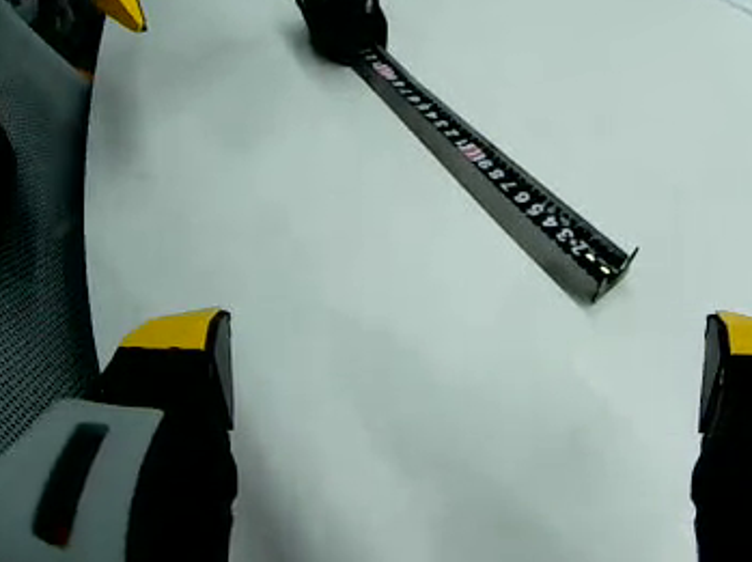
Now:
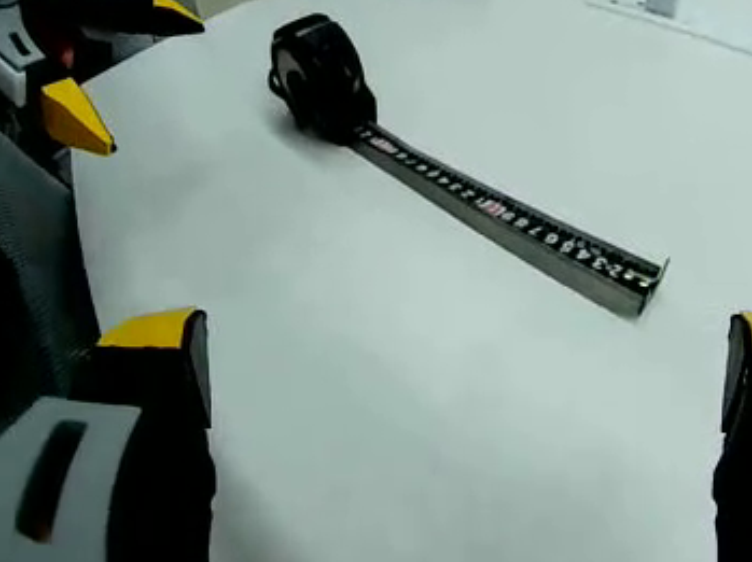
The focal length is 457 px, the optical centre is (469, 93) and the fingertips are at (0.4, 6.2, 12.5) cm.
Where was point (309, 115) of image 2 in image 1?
[317, 31]
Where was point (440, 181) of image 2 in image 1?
[429, 116]
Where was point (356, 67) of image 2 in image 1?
out of view
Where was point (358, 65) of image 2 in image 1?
out of view
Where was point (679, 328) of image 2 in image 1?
[645, 324]
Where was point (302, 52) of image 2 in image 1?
out of view
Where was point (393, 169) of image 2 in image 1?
[388, 95]
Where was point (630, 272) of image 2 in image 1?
[593, 253]
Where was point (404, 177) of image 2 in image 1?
[396, 106]
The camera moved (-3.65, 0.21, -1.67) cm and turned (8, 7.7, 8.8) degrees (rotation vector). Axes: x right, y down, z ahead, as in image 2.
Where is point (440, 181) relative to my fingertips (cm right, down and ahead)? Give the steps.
Same point in image 1: (429, 116)
Lens distortion: small
Without the rotation = (429, 116) rotated by (-8, -7.7, -8.8) degrees = (374, 193)
Parallax in x = 374 - 440 = -66 px
Pixels from centre = 374 - 469 = -95 px
Depth = (focal length · move right - pixels from centre · move ahead) / parallax = (457 · (-3.65) - (-95) · (-1.67)) / (-66) = (-1668.05 - 158.65) / (-66) = -1826.7 / (-66) = 27.7 cm
Right of the camera ≈ -1.8 cm
Down from the camera ≈ 5.5 cm
Offset = (right, down, depth) - fingertips = (-1.8, 5.5, 27.7) - (0.4, 6.2, 12.5) = (-2.2, -0.7, 15.2) cm
Between the fingers? no
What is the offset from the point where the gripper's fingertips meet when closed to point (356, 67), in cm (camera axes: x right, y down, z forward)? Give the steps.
Same point in image 1: out of view, so can't triangulate
Estimated depth ≈ 32.4 cm
Right of the camera ≈ -8.2 cm
Down from the camera ≈ -1.8 cm
Offset = (right, down, depth) - fingertips = (-8.2, -1.8, 32.4) - (0.4, 6.2, 12.5) = (-8.6, -8.0, 19.9) cm
Between the fingers? no
